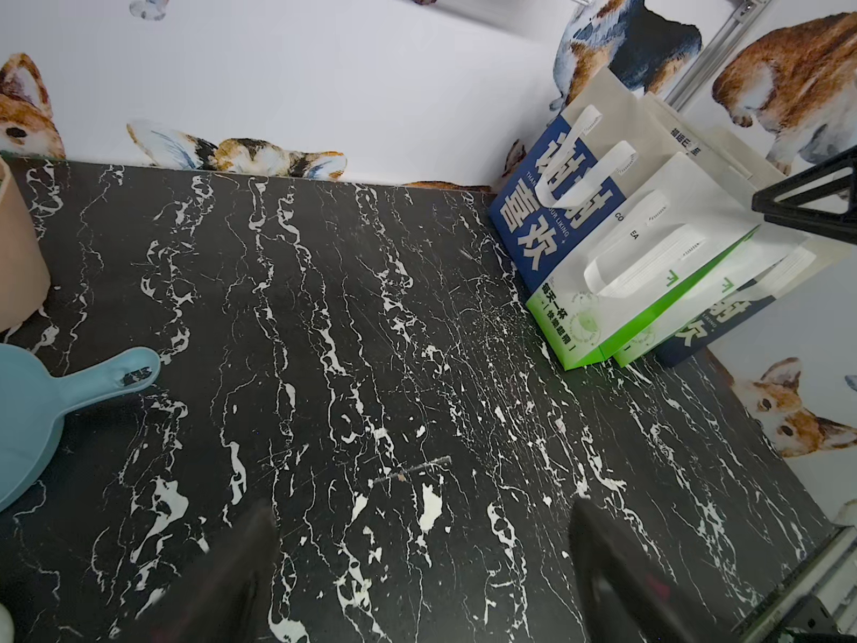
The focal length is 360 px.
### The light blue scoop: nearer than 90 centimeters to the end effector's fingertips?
Yes

